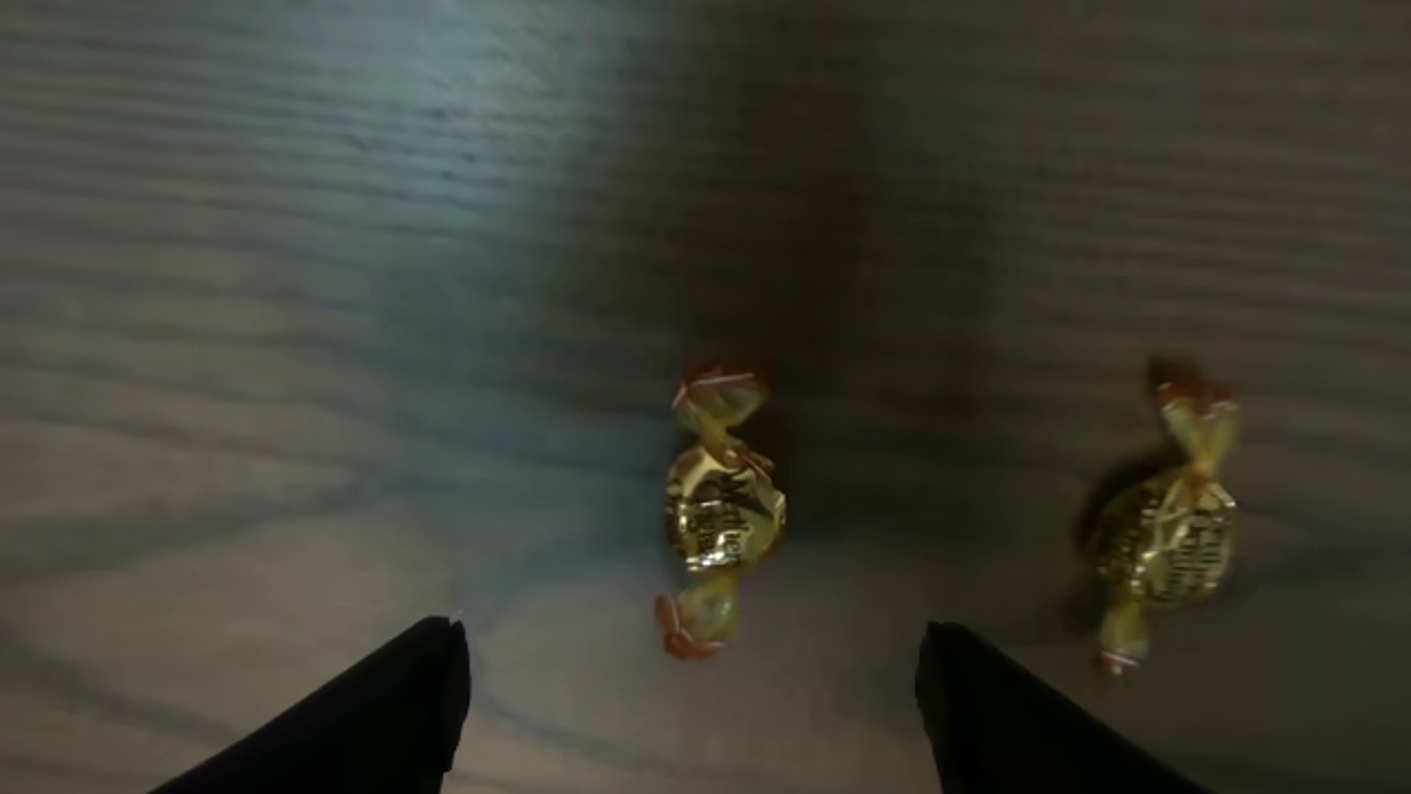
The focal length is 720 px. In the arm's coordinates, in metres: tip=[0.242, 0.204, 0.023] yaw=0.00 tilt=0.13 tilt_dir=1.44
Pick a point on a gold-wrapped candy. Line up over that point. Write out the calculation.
Gold-wrapped candy: at (722, 495)
Spot straight below the gripper: (703, 524)
Offset right in the picture ≈ 0.003 m
Offset up in the picture ≈ 0.005 m
Picture right, in the arm's axes = (cos(yaw), sin(yaw)) = (cos(0.00), sin(0.00)) = (1.000, 0.000)
Picture up, in the arm's axes = (-sin(yaw), cos(yaw)) = (0.000, 1.000)
Move = offset right × picture right + offset up × picture up = 0.003 × (1.000, 0.000) + 0.005 × (0.000, 1.000) = (0.003, 0.005) m
Target = tip + move = (0.242, 0.204) + (0.003, 0.005) = (0.245, 0.209) m
Length of the move = √(0.003² + 0.005²) = 0.006 m
Lined up already (within 0.02 m)? 0.006 < 0.02, so yes
